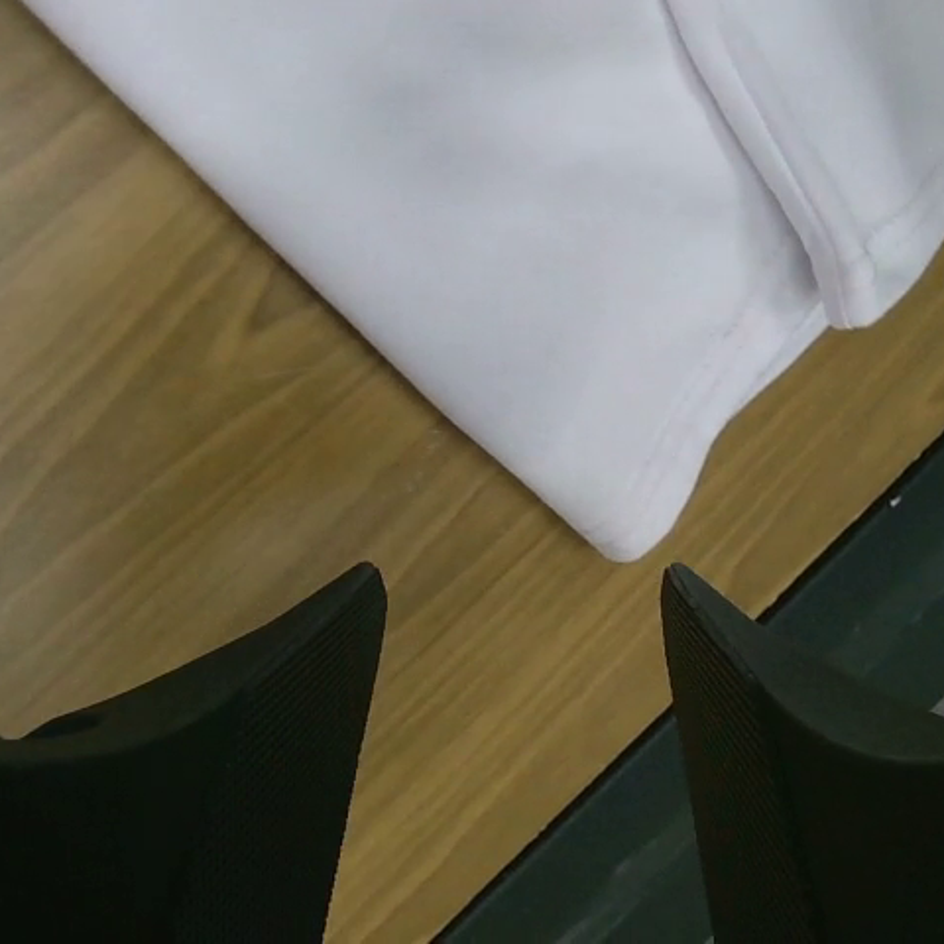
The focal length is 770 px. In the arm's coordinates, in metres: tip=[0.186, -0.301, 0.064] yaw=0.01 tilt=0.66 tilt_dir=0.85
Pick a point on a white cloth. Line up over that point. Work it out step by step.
White cloth: pixel (590, 215)
Going straight down, the gripper lands at: (430, 485)
Offset right in the picture ≈ 0.043 m
Offset up in the picture ≈ 0.062 m
Picture right, in the arm's axes = (cos(yaw), sin(yaw)) = (cos(0.01), sin(0.01)) = (1.000, 0.010)
Picture up, in the arm's axes = (-sin(yaw), cos(yaw)) = (-0.010, 1.000)
Move = offset right · picture right + offset up · picture up = 0.043 · (1.000, 0.010) + 0.062 · (-0.010, 1.000) = (0.042, 0.062) m
Goal = tip + move = (0.186, -0.301) + (0.042, 0.062) = (0.228, -0.239) m
Distance to move = √(0.042² + 0.062²) = 0.075 m
Lined up before the move (within 0.02 m)? 0.075 ≥ 0.02, so no
